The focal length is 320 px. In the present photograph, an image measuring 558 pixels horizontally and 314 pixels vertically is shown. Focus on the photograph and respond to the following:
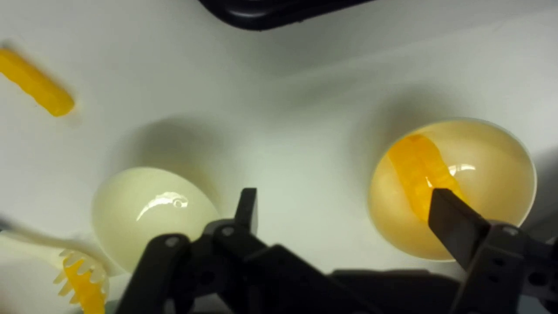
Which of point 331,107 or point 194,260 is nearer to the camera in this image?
point 194,260

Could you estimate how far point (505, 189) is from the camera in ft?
0.57

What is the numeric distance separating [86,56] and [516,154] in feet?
0.81

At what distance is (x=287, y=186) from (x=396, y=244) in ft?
0.25

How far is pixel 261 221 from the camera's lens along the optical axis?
22.7 cm

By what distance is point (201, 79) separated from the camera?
0.19 meters

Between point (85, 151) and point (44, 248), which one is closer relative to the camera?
point (85, 151)

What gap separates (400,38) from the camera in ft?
0.57

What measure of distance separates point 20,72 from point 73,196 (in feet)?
0.30

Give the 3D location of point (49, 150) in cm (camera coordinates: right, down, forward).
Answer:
(-16.0, -0.5, 22.2)

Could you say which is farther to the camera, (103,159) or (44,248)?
(44,248)

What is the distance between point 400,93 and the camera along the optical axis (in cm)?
18.5

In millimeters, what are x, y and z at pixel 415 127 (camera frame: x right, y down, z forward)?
(81, -18, 191)

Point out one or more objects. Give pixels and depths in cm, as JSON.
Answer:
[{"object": "yellow ridged stick", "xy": [36, 83], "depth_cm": 19.7}, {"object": "small round cream bowl", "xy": [492, 175], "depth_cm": 17.8}, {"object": "small glossy white bowl", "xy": [148, 205], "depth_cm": 22.3}]

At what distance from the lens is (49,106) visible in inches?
7.88

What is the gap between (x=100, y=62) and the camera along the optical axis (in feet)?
0.64

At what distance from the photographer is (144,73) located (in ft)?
0.64

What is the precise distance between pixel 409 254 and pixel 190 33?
0.18 metres
